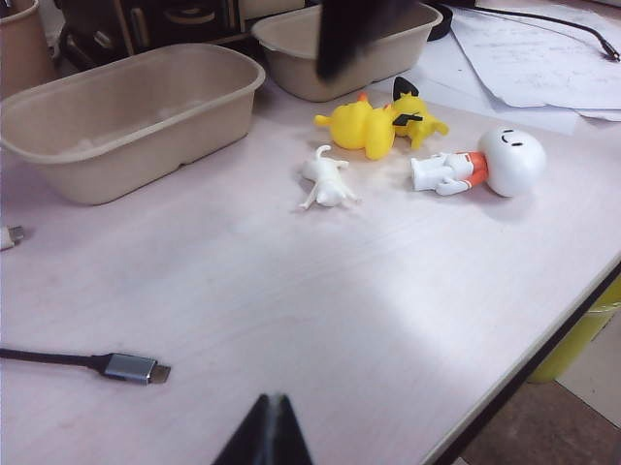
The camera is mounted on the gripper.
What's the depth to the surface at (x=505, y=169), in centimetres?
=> Depth: 28.4 cm.
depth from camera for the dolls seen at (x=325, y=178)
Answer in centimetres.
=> The camera is 31.0 cm from the dolls seen at (x=325, y=178).
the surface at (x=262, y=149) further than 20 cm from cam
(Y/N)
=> Y
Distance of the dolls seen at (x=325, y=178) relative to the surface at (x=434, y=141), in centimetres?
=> It comes to 10.5 cm.
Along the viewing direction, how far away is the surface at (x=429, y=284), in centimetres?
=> Maybe 24.8 cm.
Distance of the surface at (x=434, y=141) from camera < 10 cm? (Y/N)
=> N
